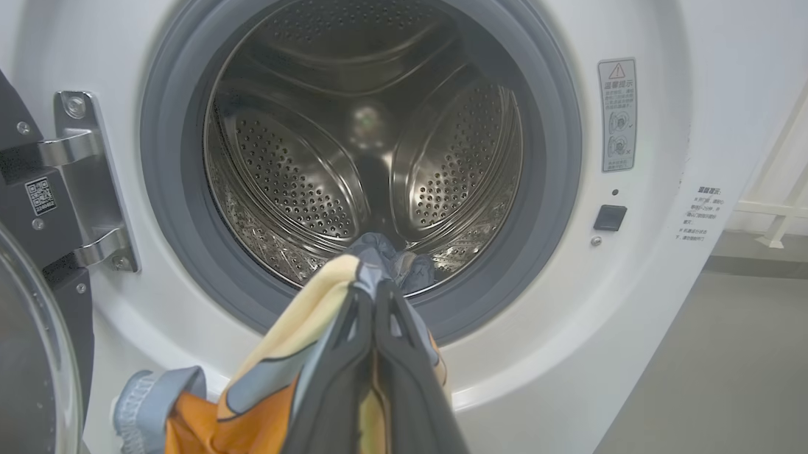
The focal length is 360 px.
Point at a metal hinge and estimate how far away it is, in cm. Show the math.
Position in the image: (71, 153)
Opposite edges: (59, 92), (101, 261)
Span in pixels = sqrt((101 - 59)^2 + (261 - 92)^2) = 174 px
Real span: about 11.9 cm
Distance from the camera = focal length * real span / span in pixels = 360 * 11.9 / 174 = 24.6 cm
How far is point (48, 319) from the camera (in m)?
0.131
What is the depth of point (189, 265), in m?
0.297
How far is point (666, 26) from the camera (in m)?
0.229
